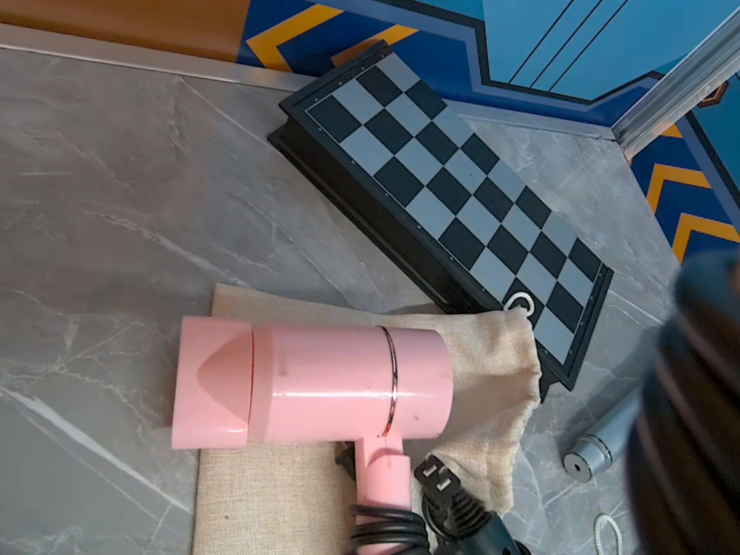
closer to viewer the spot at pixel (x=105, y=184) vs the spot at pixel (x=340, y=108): spot at pixel (x=105, y=184)
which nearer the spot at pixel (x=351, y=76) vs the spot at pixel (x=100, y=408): spot at pixel (x=100, y=408)
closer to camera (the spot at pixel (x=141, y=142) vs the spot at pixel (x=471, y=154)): spot at pixel (x=141, y=142)
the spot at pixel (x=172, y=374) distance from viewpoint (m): 0.305
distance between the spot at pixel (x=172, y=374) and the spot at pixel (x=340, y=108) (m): 0.238
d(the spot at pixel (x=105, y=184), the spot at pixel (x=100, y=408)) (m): 0.143
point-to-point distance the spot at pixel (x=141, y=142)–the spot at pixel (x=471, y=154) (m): 0.279
